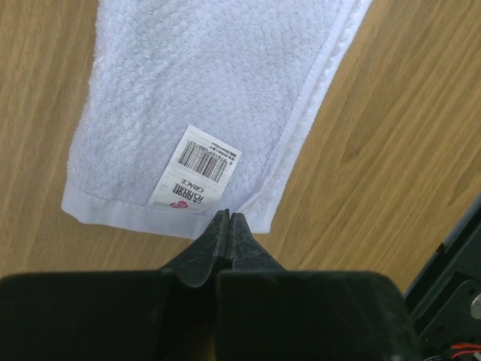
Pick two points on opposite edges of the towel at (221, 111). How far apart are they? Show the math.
Physical size ≈ 12.0 cm
Edges: (89, 94), (312, 123)
Size in the image = √((312 − 89)² + (123 − 94)²) = 225 px
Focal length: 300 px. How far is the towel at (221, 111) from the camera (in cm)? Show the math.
Distance from the camera = focal length × physical size / size in the image = 300 × 12.0 / 225 = 16.0 cm
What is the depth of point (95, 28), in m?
0.14
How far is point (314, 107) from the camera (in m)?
0.17
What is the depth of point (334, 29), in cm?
15.5
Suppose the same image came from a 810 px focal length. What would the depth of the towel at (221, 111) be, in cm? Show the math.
Distance from the camera = focal length × physical size / size in the image = 810 × 12.0 / 225 = 43.2 cm
